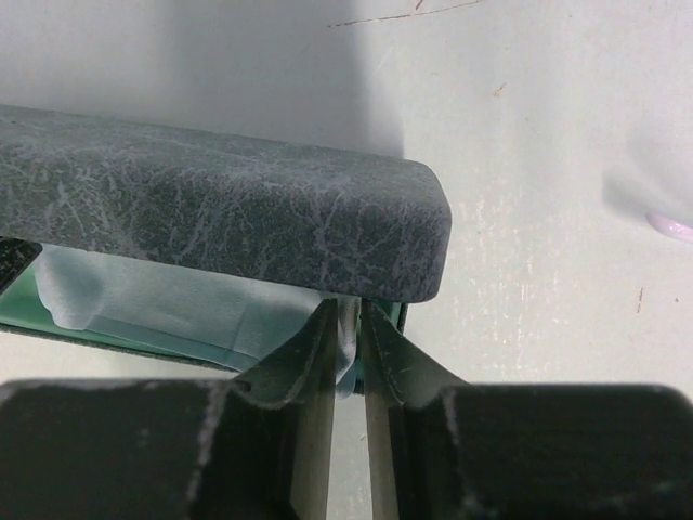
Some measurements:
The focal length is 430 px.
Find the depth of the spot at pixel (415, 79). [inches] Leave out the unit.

5.5

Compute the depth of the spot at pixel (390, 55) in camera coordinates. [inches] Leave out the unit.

5.4

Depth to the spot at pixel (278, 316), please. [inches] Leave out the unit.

6.3

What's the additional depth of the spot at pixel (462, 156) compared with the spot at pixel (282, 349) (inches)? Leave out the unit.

1.8

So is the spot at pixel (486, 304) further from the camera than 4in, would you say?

yes

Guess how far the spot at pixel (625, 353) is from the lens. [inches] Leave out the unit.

6.1

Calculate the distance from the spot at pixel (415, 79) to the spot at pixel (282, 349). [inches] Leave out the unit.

3.8

